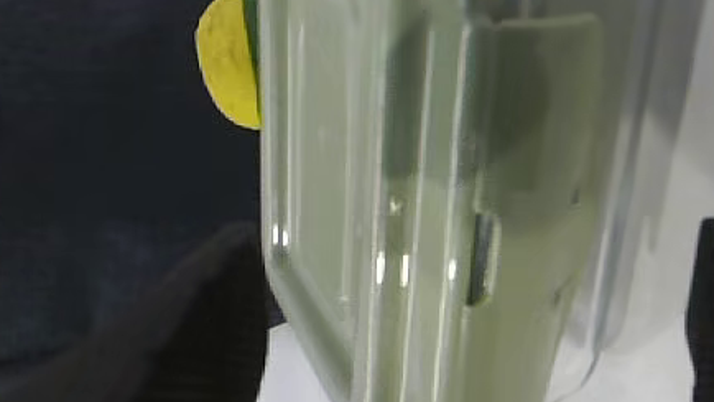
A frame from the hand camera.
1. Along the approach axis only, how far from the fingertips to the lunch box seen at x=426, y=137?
about 0.7 in
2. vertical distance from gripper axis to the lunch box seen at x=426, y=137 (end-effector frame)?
up 0.6 in
